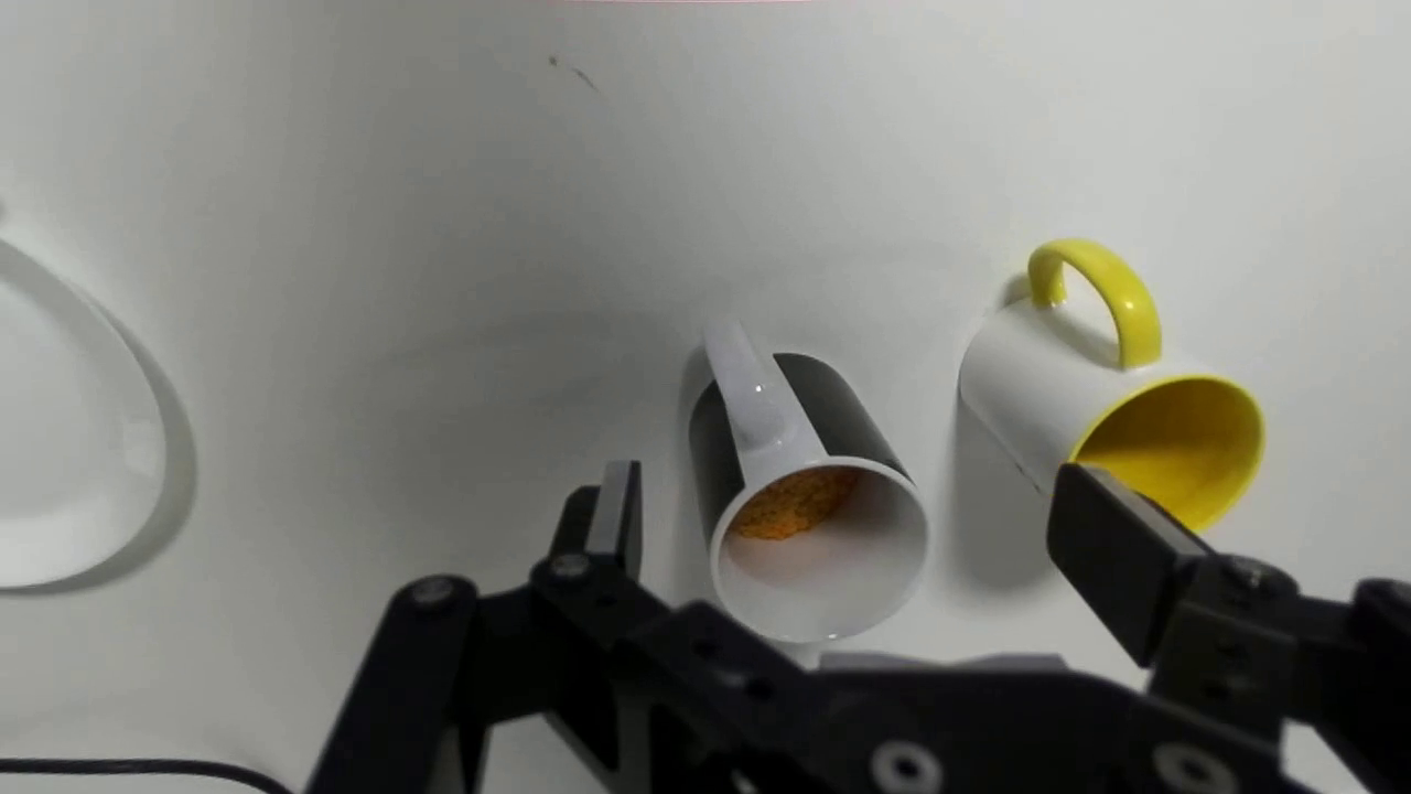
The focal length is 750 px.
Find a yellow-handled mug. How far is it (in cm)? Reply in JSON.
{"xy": [1036, 386], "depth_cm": 31.6}
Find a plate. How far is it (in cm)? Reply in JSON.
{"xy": [66, 441], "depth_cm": 34.0}
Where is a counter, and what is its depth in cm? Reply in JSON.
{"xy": [441, 221], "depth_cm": 31.6}
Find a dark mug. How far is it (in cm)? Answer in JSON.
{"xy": [848, 437], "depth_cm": 28.7}
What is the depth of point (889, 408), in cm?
37.9
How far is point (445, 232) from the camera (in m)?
0.318
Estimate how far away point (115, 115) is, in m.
0.287
